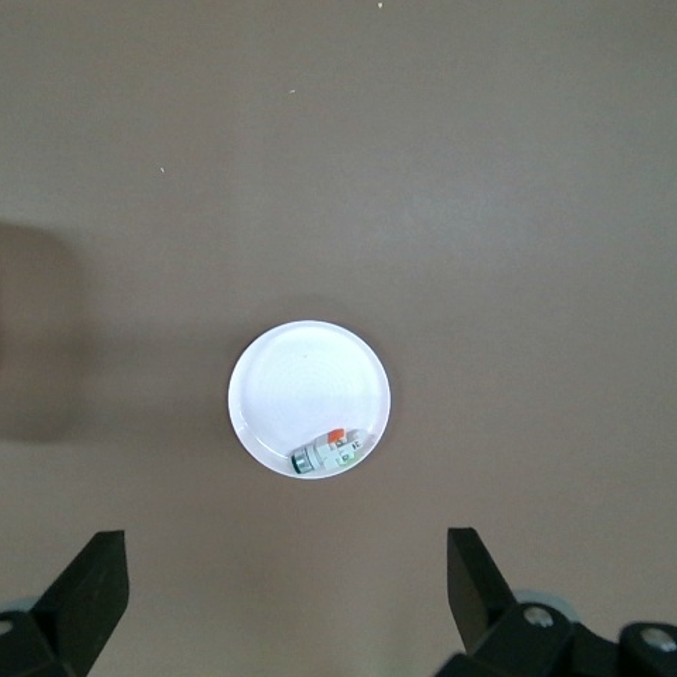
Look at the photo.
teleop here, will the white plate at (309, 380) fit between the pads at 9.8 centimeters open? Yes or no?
No
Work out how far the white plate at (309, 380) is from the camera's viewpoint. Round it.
About 0.63 meters from the camera.
